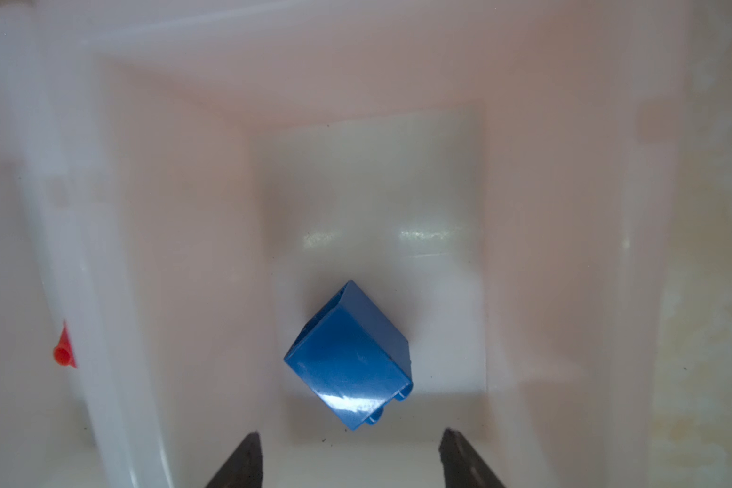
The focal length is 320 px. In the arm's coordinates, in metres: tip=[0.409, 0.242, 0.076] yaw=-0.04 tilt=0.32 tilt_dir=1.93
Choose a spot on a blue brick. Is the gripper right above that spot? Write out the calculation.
Blue brick: pixel (348, 354)
Going straight down, the gripper lands at: (356, 401)
Gap right in the picture ~ -0.003 m
Gap up in the picture ~ 0.018 m
Picture right, in the arm's axes = (cos(yaw), sin(yaw)) = (cos(-0.04), sin(-0.04)) = (0.999, -0.040)
Picture up, in the arm's axes = (-sin(yaw), cos(yaw)) = (0.040, 0.999)
Move = gap right * picture right + gap up * picture up = -0.003 * (0.999, -0.040) + 0.018 * (0.040, 0.999) = (-0.002, 0.018) m
Goal = tip + move = (0.409, 0.242) + (-0.002, 0.018) = (0.407, 0.260) m
Length of the move = sqrt((-0.002)**2 + 0.018**2) = 0.018 m
Lined up (within 0.02 m)? 0.018 < 0.02, so yes
